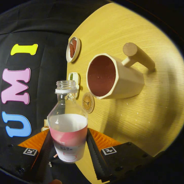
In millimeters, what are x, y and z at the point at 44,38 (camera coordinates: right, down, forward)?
(-464, -710, 629)

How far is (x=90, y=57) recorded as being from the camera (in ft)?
1.246

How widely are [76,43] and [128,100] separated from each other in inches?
18.09

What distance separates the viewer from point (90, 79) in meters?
0.149

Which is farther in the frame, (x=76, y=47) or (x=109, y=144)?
(x=76, y=47)

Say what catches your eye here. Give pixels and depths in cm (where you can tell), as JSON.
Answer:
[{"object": "black cloth booth wall", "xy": [48, 66], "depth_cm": 65.0}, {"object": "cream faceted cup", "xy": [113, 76]}, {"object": "uncapped clear plastic bottle", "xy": [67, 122]}, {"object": "pale wood-grain bench", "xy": [134, 120], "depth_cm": 18.3}, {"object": "round cork coaster", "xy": [88, 102], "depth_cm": 36.3}]

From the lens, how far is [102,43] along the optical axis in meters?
0.303

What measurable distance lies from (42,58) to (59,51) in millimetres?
195

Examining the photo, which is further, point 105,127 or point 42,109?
point 42,109

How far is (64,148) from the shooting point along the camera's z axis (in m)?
0.093

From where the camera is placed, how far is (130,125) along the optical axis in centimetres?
18.9

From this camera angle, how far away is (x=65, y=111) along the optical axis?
3.84 inches

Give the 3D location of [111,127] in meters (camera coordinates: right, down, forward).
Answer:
(0.070, 0.127, 0.240)

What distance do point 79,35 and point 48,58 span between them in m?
0.400

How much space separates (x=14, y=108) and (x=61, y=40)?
944mm

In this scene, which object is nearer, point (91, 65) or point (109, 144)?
point (109, 144)

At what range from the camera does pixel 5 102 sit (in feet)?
1.405

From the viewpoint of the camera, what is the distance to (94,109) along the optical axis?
0.321 metres
